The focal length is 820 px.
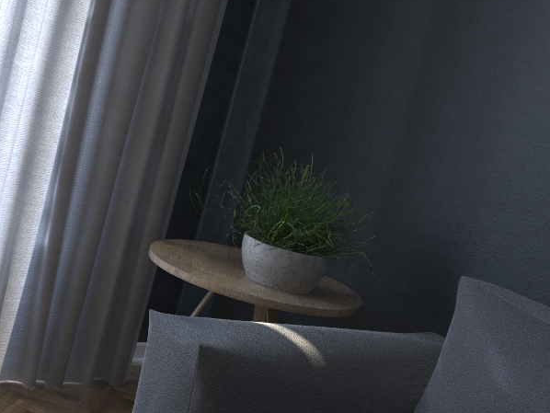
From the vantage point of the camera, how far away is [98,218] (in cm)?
258

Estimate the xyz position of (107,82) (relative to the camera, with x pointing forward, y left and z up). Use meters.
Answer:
(2.53, 0.53, 0.39)

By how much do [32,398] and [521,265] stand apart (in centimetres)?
150

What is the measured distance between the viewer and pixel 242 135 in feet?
9.76

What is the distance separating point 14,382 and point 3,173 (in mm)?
701

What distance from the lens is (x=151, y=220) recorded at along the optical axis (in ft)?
8.87

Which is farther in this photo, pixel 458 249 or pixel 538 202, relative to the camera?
pixel 458 249

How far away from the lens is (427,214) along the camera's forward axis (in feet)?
7.52

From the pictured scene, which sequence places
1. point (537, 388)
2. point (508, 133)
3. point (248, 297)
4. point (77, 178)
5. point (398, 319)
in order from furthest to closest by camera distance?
point (77, 178) > point (398, 319) > point (508, 133) > point (248, 297) > point (537, 388)

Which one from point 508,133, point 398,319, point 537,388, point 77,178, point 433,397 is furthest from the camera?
point 77,178

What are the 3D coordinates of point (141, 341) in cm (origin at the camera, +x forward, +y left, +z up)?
(307, 50, -51)

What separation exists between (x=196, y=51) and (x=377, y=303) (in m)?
1.00

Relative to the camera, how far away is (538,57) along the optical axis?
82.1 inches

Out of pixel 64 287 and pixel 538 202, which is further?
pixel 64 287

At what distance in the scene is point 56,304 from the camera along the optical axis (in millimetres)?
2622

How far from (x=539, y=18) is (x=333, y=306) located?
0.90 m

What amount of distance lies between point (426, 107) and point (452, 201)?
296 mm

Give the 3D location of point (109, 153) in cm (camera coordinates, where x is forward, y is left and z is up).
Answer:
(255, 52, 17)

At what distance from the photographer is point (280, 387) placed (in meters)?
1.62

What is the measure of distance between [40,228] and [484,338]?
4.72 ft

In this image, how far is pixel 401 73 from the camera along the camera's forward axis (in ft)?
7.96

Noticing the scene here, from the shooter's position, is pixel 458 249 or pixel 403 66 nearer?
pixel 458 249

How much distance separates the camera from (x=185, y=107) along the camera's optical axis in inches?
105
